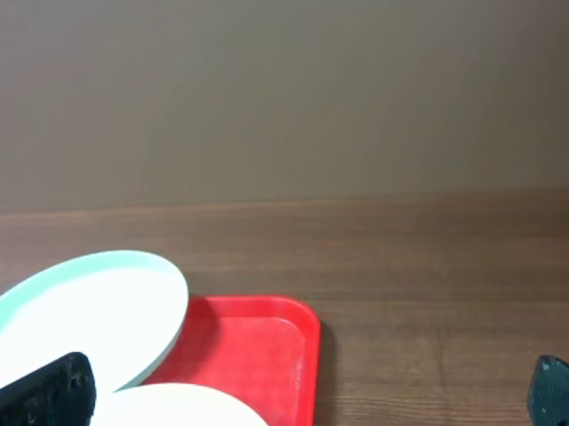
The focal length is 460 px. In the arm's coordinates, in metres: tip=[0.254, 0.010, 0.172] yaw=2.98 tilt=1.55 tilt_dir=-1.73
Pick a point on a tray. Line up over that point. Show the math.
Tray: pixel (246, 351)
Spot straight below the gripper: below the picture
Gap right in the picture ≈ -0.069 m
Gap up in the picture ≈ 0.210 m
Picture right, in the arm's axes = (cos(yaw), sin(yaw)) = (cos(2.98), sin(2.98)) = (-0.987, 0.161)
Picture up, in the arm's axes = (-sin(yaw), cos(yaw)) = (-0.161, -0.987)
Move = gap right × picture right + gap up × picture up = -0.069 × (-0.987, 0.161) + 0.210 × (-0.161, -0.987) = (0.034, -0.218) m
Target = tip + move = (0.254, 0.010) + (0.034, -0.218) = (0.288, -0.208) m
Length of the move = √(0.034² + (-0.218)²) = 0.221 m
Lined up already (within 0.02 m)? 0.221 ≥ 0.02, so no
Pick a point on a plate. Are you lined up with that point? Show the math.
Plate: pixel (99, 307)
Spot straight below the gripper: below the picture
Gap right in the picture ≈ -0.211 m
Gap up in the picture ≈ 0.263 m
Picture right, in the arm's axes = (cos(yaw), sin(yaw)) = (cos(2.98), sin(2.98)) = (-0.987, 0.161)
Picture up, in the arm's axes = (-sin(yaw), cos(yaw)) = (-0.161, -0.987)
Move = gap right × picture right + gap up × picture up = -0.211 × (-0.987, 0.161) + 0.263 × (-0.161, -0.987) = (0.166, -0.294) m
Target = tip + move = (0.254, 0.010) + (0.166, -0.294) = (0.420, -0.284) m
Length of the move = √(0.166² + (-0.294)²) = 0.338 m
Lined up (within 0.02 m)? 0.338 ≥ 0.02, so no
